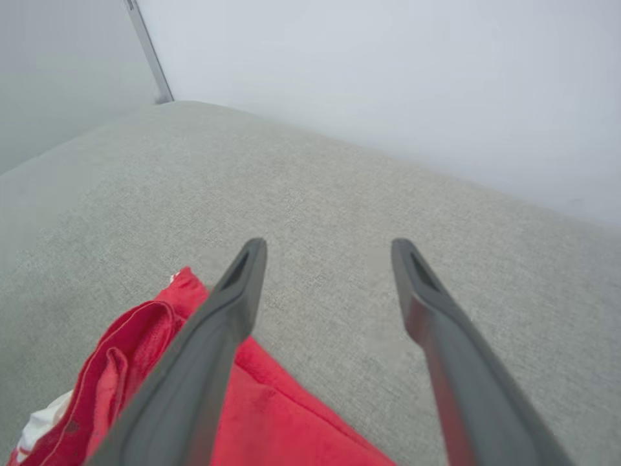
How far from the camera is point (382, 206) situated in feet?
1.099

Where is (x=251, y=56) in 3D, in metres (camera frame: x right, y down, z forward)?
(-0.135, -0.408, 0.726)

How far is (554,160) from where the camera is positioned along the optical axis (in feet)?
1.476

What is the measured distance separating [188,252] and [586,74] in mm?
520

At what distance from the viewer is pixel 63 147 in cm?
54.1

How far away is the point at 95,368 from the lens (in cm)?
17.3

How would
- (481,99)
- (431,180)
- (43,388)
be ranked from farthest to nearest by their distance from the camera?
1. (481,99)
2. (431,180)
3. (43,388)

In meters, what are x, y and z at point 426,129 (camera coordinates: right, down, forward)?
(0.207, -0.186, 0.552)

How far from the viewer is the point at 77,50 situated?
2.685 feet

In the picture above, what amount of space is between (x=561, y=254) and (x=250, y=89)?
75.2cm

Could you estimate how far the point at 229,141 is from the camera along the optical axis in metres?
0.481

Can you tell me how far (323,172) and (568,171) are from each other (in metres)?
0.372

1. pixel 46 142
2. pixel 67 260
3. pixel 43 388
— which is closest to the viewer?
pixel 43 388

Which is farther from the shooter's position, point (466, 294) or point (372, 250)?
point (372, 250)

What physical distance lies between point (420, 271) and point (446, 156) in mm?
533

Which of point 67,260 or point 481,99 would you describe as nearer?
point 67,260

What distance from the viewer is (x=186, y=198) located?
0.373 meters

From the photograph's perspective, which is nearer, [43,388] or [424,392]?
[424,392]

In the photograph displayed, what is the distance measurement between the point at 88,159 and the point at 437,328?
0.564 m

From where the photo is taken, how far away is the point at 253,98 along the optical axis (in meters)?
0.804

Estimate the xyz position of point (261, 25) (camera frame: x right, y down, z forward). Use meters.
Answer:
(-0.103, -0.437, 0.657)

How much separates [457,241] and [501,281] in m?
0.053

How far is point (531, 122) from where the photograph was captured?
44.2 centimetres
